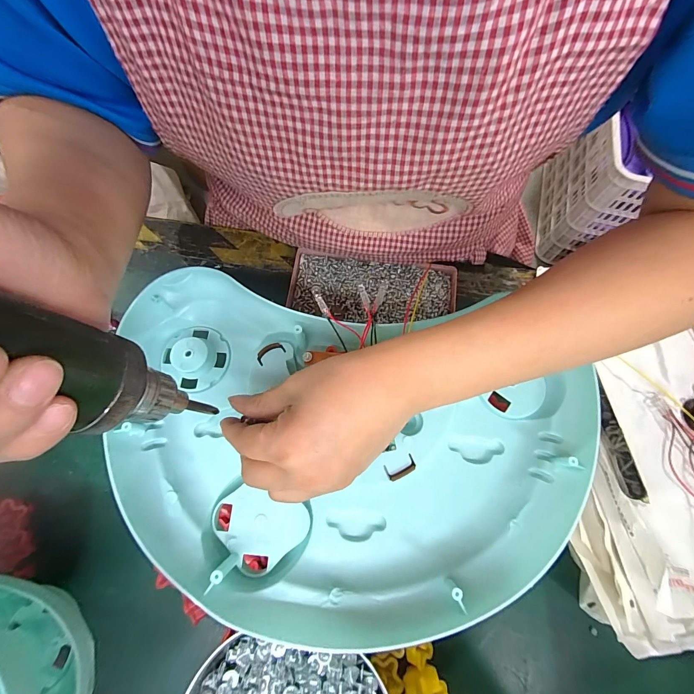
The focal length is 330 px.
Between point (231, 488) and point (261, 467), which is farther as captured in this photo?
point (231, 488)

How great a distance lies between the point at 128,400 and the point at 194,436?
0.409 ft

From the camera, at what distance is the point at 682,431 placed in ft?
0.893

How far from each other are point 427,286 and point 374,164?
0.174 metres

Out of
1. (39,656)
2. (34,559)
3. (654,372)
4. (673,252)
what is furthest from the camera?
(654,372)

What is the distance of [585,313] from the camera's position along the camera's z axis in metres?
0.167

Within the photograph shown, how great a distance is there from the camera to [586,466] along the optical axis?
218mm

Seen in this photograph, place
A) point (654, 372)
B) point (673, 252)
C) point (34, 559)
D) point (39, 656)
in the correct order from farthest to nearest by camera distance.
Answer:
point (654, 372), point (34, 559), point (39, 656), point (673, 252)

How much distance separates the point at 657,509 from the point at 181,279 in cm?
42.6

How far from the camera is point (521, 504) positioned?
0.744 feet

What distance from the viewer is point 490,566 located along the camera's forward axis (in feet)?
0.690

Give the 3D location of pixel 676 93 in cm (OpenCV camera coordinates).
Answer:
(13.9, -10.8, 13.7)

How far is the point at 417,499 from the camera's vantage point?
237 millimetres

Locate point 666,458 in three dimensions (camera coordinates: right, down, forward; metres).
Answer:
(0.267, 0.093, 0.276)

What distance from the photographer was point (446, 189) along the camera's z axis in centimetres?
18.0

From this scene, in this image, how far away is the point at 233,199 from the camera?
0.295 m

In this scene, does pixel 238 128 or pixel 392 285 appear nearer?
pixel 238 128

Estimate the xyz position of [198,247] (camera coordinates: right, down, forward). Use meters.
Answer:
(-0.157, -0.106, 0.349)

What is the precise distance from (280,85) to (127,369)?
0.449 ft

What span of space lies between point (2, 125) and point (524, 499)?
41.3 centimetres

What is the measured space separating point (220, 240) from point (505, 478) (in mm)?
346

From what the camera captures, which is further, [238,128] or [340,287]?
[340,287]

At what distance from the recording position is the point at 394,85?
13.6 cm
